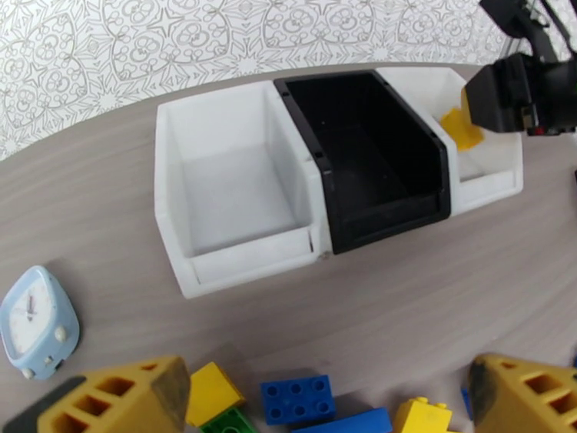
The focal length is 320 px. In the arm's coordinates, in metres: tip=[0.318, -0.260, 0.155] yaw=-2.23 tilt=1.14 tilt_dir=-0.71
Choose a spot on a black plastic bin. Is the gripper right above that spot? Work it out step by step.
Black plastic bin: at (384, 211)
Where the gripper would land: (305, 409)
Error right in the picture ≈ 0.059 m
Error up in the picture ≈ 0.147 m
Picture right, in the arm's axes = (cos(yaw), sin(yaw)) = (cos(-2.23), sin(-2.23)) = (-0.612, -0.790)
Picture up, in the arm's axes = (-sin(yaw), cos(yaw)) = (0.790, -0.612)
Move = error right * picture right + error up * picture up = 0.059 * (-0.612, -0.790) + 0.147 * (0.790, -0.612) = (0.080, -0.137) m
Target = tip + move = (0.318, -0.260) + (0.080, -0.137) = (0.398, -0.397) m
Distance to move = sqrt(0.080^2 + (-0.137)^2) = 0.159 m
Lined up (within 0.02 m)? 0.159 >= 0.02, so no
